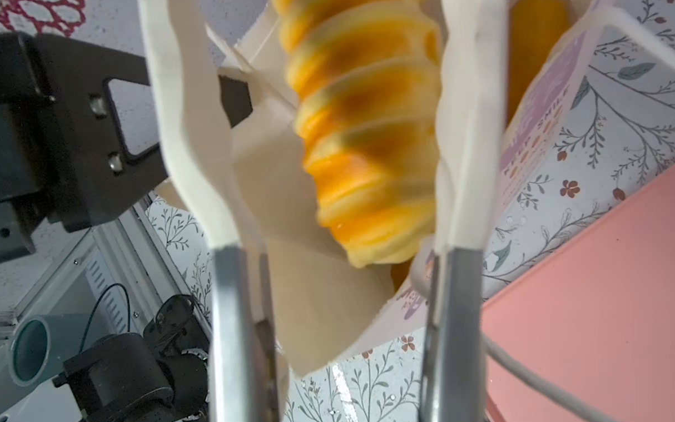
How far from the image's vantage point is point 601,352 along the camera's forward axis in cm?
31.6

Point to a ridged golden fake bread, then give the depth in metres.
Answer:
(358,92), 0.118 metres

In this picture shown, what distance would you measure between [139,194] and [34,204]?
33 millimetres

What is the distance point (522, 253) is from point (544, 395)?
4.49 inches

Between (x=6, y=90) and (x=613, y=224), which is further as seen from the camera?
(x=613, y=224)

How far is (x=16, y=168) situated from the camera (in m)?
0.118

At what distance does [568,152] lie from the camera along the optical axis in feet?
1.166

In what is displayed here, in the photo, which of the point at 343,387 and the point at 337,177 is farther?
the point at 343,387

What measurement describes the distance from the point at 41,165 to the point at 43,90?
0.078 feet

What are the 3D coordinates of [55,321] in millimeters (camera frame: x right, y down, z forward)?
(-355, 128, 489)

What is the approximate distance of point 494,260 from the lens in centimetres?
36.4

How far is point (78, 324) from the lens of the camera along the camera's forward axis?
1.694ft

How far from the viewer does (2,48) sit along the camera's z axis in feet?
0.375

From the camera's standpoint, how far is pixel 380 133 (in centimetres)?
11.8

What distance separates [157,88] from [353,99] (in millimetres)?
63

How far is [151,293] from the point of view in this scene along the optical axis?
0.520 meters

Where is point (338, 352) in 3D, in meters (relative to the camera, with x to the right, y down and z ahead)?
(0.001, 0.050, 0.146)

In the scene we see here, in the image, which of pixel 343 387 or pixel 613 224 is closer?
pixel 613 224
